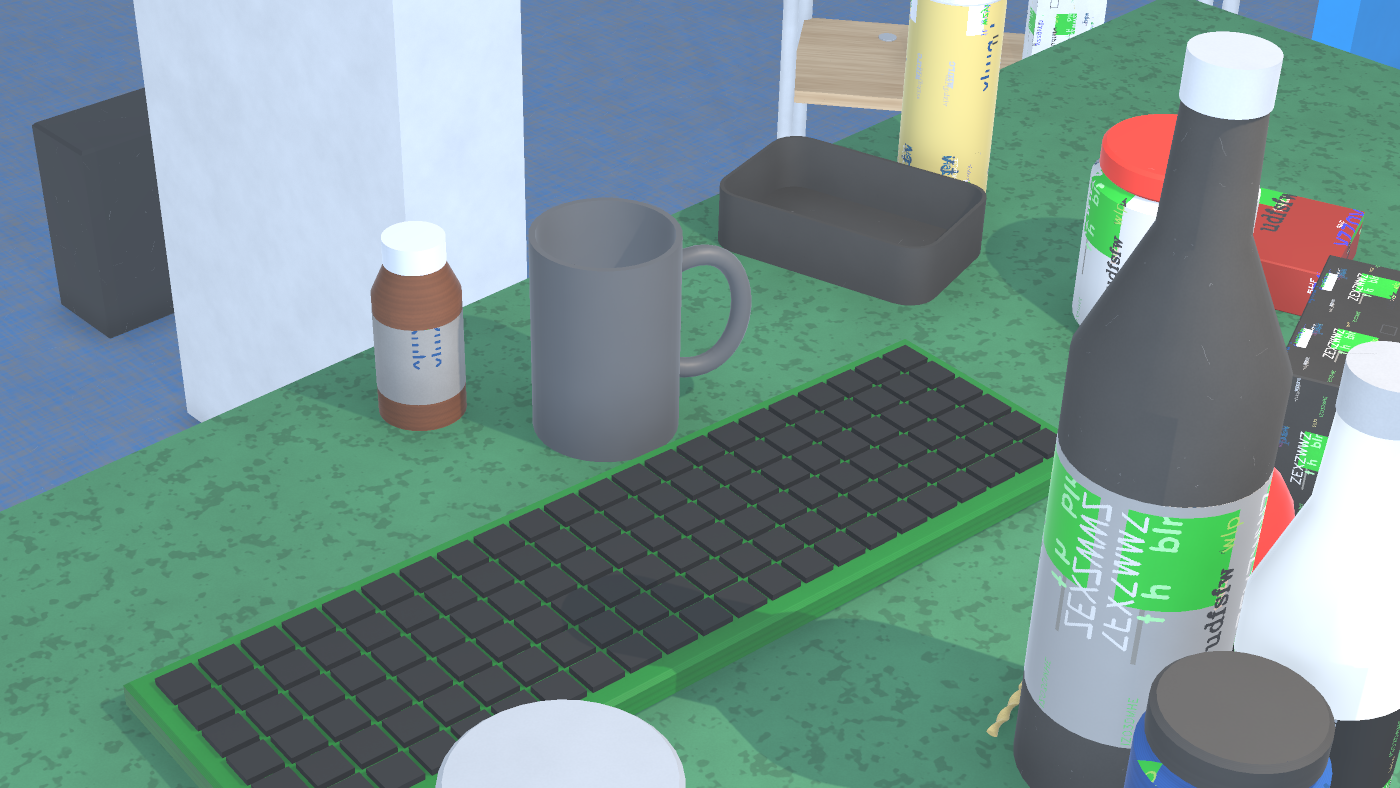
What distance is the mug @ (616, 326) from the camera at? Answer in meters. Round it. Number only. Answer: 0.94
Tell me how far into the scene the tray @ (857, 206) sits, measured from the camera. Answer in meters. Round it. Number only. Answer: 1.20
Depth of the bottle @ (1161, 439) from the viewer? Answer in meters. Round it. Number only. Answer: 0.69
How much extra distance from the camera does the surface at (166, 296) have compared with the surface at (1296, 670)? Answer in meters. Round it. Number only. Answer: 1.97
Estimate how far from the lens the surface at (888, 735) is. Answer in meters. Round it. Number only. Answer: 0.83
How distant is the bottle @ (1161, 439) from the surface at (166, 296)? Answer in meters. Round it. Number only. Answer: 2.12
